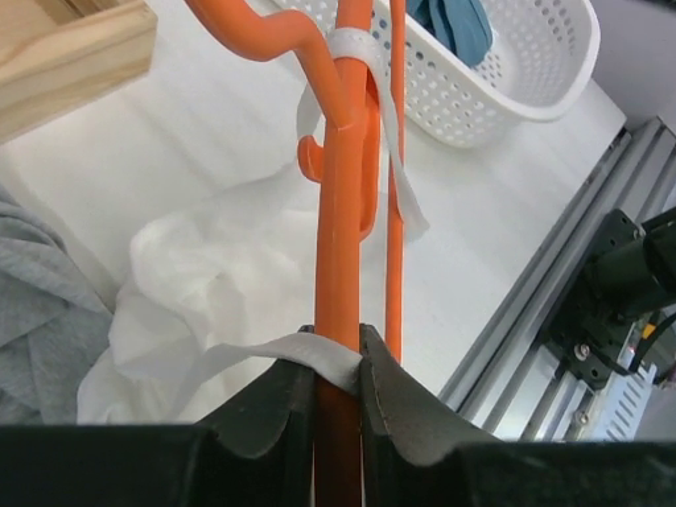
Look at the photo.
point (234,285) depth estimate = 0.28 metres
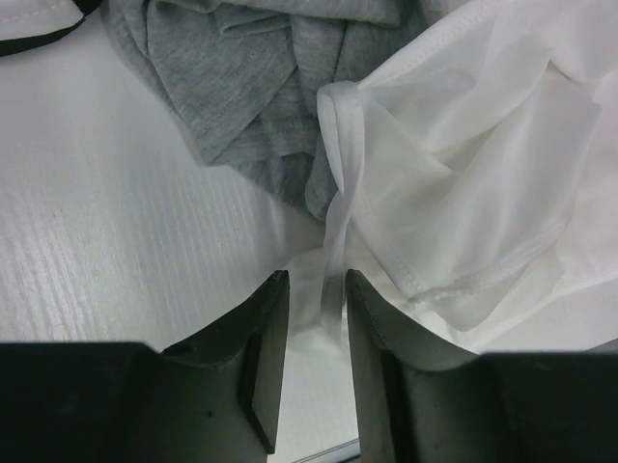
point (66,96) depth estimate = 0.14 metres
